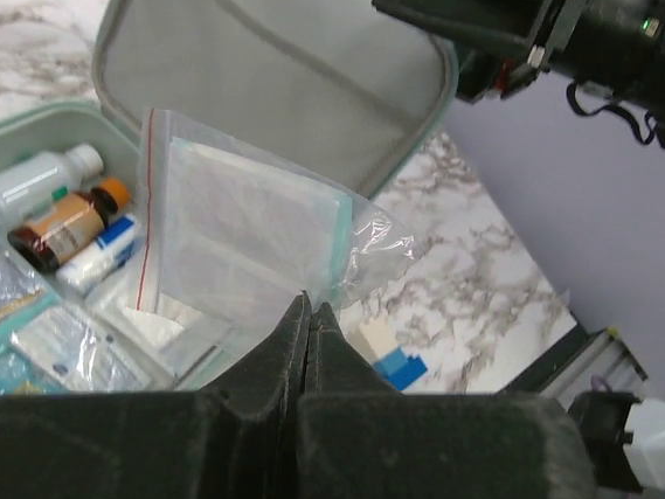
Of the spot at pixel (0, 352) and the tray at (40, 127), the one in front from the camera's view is the spot at pixel (0, 352).
